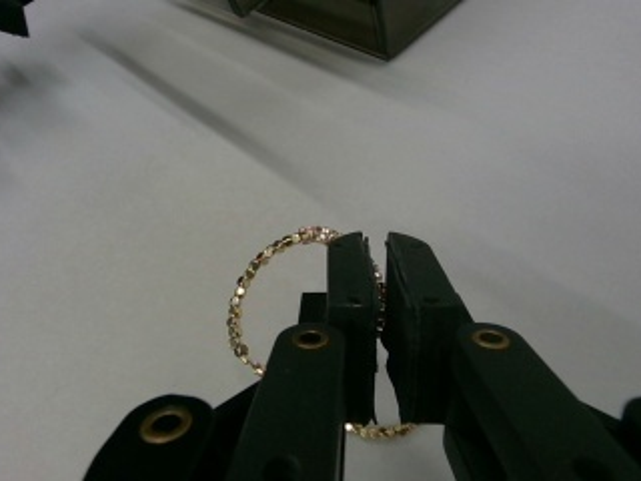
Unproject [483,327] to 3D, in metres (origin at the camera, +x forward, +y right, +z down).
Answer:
(0.072, 0.027, 0.015)

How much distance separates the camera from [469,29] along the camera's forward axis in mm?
236

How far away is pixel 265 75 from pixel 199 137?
0.057 metres

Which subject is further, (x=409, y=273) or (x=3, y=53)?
(x=3, y=53)

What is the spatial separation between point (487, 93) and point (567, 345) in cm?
12.6

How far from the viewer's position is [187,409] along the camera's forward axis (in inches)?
2.29

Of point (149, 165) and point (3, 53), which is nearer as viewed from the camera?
point (149, 165)

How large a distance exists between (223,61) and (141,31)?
110mm

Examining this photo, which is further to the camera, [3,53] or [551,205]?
[3,53]

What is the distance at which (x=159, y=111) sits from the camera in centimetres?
27.4

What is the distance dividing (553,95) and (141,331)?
0.208 metres

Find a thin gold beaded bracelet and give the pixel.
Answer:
[245, 291]

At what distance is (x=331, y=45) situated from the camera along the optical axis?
0.868ft

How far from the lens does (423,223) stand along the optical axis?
0.174 m

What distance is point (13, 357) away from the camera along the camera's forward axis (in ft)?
0.640

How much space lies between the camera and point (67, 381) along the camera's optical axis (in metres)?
0.180

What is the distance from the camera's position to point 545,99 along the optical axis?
7.58 inches

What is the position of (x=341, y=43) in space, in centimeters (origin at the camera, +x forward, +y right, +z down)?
(26.1, 1.3, -11.9)
